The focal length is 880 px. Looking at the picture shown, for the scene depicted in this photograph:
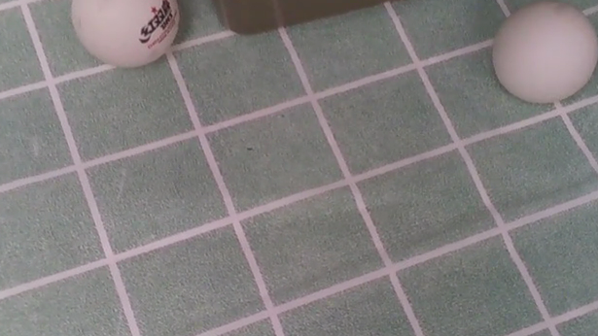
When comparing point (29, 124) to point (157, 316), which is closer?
point (157, 316)

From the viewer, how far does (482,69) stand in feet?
1.206

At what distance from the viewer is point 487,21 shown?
1.239 feet

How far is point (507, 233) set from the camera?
337mm

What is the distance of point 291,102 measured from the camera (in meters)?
0.351

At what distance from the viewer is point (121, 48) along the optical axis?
1.072 feet

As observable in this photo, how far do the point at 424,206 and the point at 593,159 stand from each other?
2.94 inches

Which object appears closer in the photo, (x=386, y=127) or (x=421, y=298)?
(x=421, y=298)

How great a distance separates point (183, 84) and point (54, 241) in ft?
0.263

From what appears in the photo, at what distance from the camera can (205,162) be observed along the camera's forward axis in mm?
336

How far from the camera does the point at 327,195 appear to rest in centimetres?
33.6

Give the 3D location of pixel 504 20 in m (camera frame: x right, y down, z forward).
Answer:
(0.081, -0.058, 0.350)

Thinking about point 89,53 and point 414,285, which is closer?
point 414,285

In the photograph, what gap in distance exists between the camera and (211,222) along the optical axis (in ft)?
1.070

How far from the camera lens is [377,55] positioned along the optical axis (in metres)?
0.365

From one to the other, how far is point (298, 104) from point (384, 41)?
0.159 feet

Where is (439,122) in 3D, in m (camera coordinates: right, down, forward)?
(0.057, -0.018, 0.355)

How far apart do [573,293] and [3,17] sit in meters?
0.248

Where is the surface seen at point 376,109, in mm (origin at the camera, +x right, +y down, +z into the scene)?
(31, -24, 354)

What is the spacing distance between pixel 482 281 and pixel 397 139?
65 millimetres
